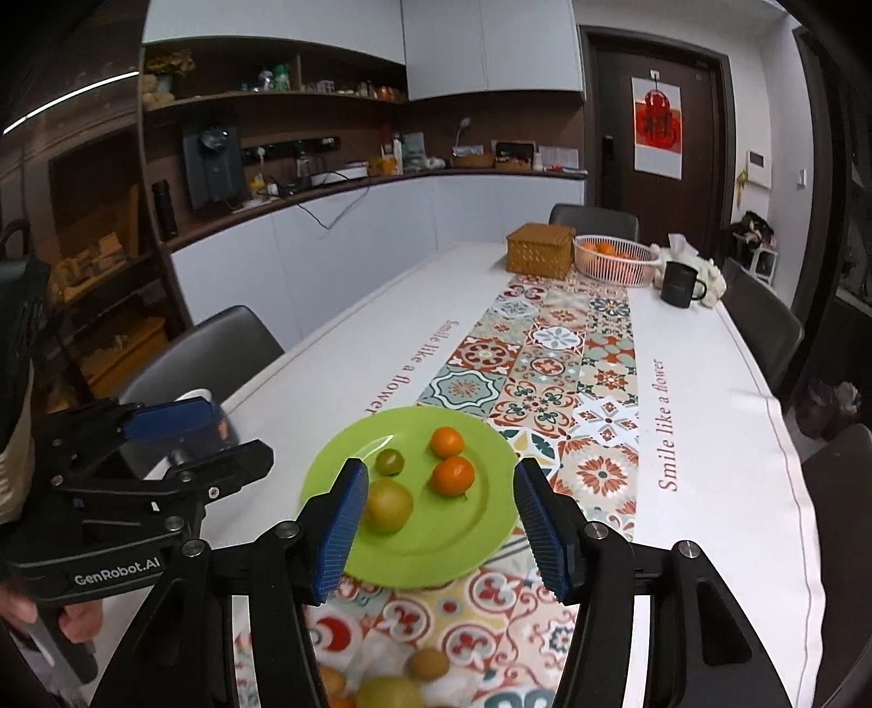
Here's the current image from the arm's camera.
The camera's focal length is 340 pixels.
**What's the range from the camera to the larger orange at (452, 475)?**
The larger orange at (452, 475) sits about 29.9 cm away.

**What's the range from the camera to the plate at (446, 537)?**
The plate at (446, 537) sits about 27.8 cm away.

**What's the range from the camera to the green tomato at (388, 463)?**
The green tomato at (388, 463) sits about 33.0 cm away.

